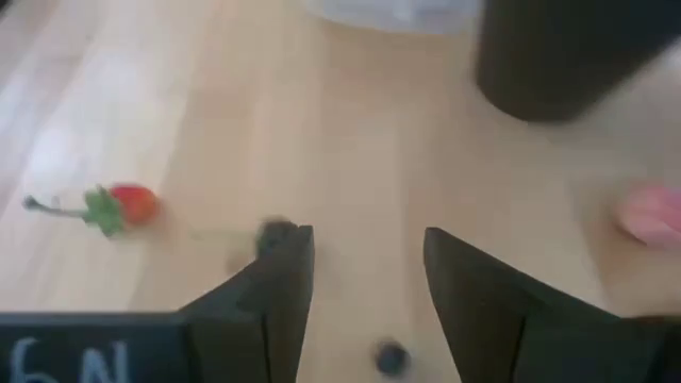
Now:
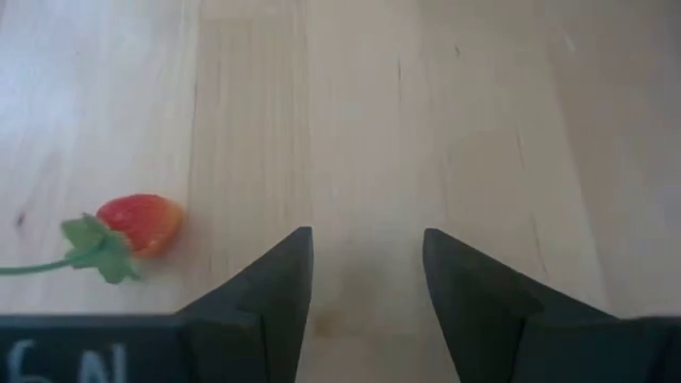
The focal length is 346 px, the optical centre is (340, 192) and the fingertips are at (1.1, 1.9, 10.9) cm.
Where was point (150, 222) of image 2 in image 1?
[138, 202]
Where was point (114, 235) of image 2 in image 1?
[115, 204]
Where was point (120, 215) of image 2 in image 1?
[121, 193]
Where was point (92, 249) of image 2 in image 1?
[99, 210]
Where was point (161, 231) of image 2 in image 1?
[143, 210]
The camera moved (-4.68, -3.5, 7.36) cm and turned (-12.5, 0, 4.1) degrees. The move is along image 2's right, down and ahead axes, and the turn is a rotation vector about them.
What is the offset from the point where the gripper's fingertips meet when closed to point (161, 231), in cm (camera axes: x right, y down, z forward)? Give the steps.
In image 1: (143, 210)
Lens distortion: small
Without the rotation = (143, 210) rotated by (12.5, 0, -4.1) degrees = (140, 148)
Parallax in y = 148 - 231 = -83 px
Pixels from centre = 148 - 192 = -44 px
Depth = (focal length * move down - pixels from centre * move ahead) / parallax = (346 * (-3.5) - (-44) * 7.36) / (-83) = (-1211 - (-323.84)) / (-83) = -887.16 / (-83) = 10.7 cm
Right of the camera = (x - centre x) * depth / focal length = (161 - 340) * 10.7 / 346 = -5.5 cm
Down from the camera = (y - centre y) * depth / focal length = (231 - 192) * 10.7 / 346 = 1.2 cm
From the fingertips = (right, down, depth) - fingertips = (-5.5, 1.2, 10.7) - (1.1, 1.9, 10.9) = (-6.6, -0.7, -0.2) cm
Between the fingers? no
